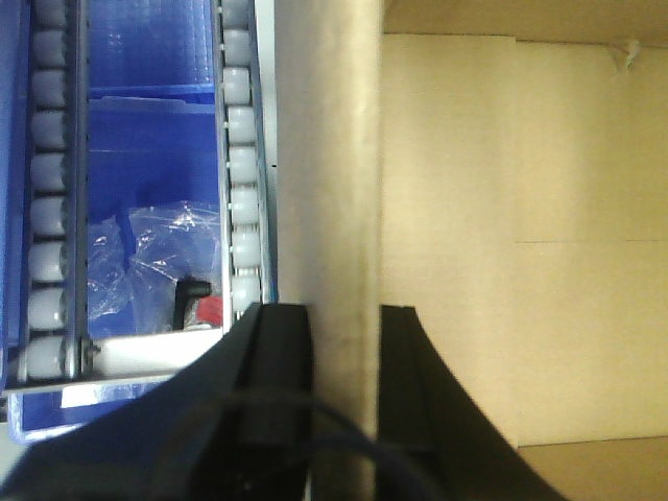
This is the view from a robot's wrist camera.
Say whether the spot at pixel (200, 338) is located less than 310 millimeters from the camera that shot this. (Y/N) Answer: N
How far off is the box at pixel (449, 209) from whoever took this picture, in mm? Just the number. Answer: 316
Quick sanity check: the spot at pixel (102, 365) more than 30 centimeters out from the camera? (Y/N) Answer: Y
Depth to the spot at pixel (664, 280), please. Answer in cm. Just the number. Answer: 33.4
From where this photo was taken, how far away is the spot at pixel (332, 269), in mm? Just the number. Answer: 91
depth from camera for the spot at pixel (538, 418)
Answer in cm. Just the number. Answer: 33.3
